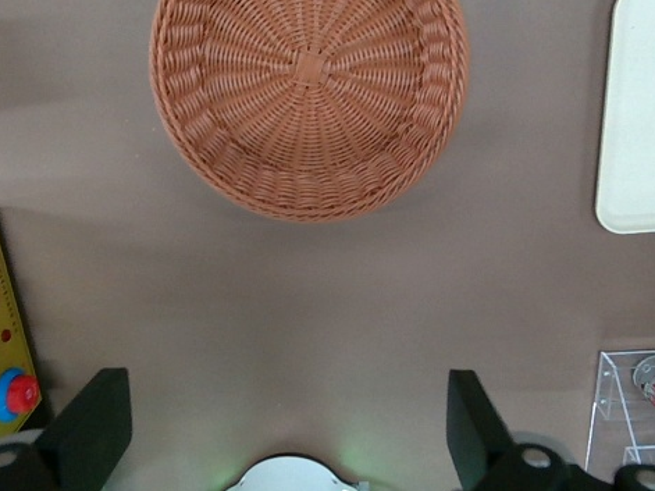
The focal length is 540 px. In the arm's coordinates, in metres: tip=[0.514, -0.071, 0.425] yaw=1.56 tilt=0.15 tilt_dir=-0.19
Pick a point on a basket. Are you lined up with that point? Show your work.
Basket: at (309, 52)
Going straight down, the gripper lands at: (329, 133)
Gap right in the image ≈ -0.019 m
Gap up in the image ≈ 0.082 m
Image right, in the arm's axes = (cos(yaw), sin(yaw)) = (cos(1.56), sin(1.56)) = (0.011, 1.000)
Image up, in the arm's axes = (-sin(yaw), cos(yaw)) = (-1.000, 0.011)
Move = gap right × image right + gap up × image up = -0.019 × (0.011, 1.000) + 0.082 × (-1.000, 0.011) = (-0.082, -0.018) m
Target = tip + move = (0.514, -0.071) + (-0.082, -0.018) = (0.432, -0.089) m
Distance to move = √((-0.082)² + (-0.018)²) = 0.084 m
Lined up (within 0.02 m)? 0.084 ≥ 0.02, so no
